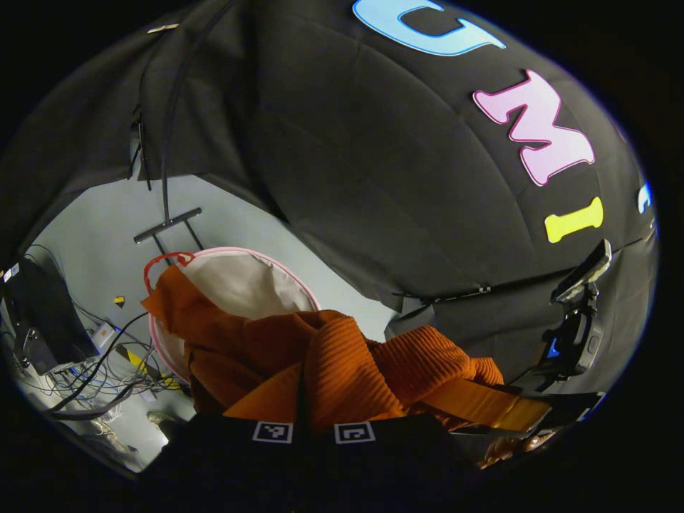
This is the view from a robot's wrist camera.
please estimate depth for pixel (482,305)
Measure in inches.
Approximately 38.2 in

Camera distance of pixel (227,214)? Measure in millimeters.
Approximately 948 mm

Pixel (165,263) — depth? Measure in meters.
Approximately 0.731 m

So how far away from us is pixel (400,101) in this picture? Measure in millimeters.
Approximately 408 mm

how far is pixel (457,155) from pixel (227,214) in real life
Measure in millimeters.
Approximately 957 mm

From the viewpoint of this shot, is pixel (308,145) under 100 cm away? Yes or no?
Yes

